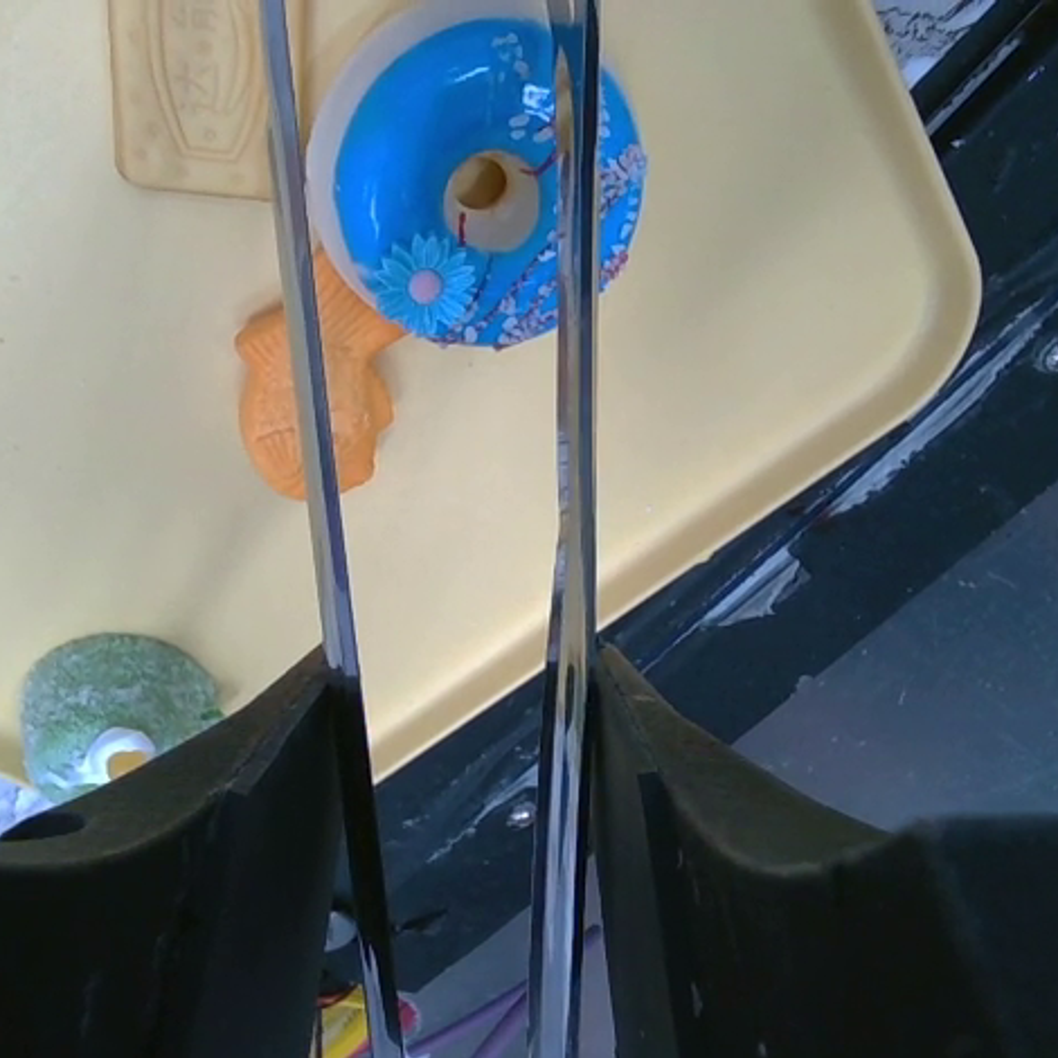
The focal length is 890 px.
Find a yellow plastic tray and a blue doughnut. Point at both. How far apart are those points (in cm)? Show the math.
Yellow plastic tray: at (19, 473), depth ≈ 22.0 cm
Blue doughnut: at (464, 95), depth ≈ 15.9 cm
Gap in the image plane ≈ 13.1 cm
Depth gap = 22.0 − 15.9 = 6.1 cm
Straight-line distance = √(gap in the image plane² + depth gap²) = √(13.1² + 6.1²) = 14.5 cm
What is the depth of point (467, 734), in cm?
31.9
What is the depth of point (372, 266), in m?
0.173
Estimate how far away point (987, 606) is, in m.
0.322
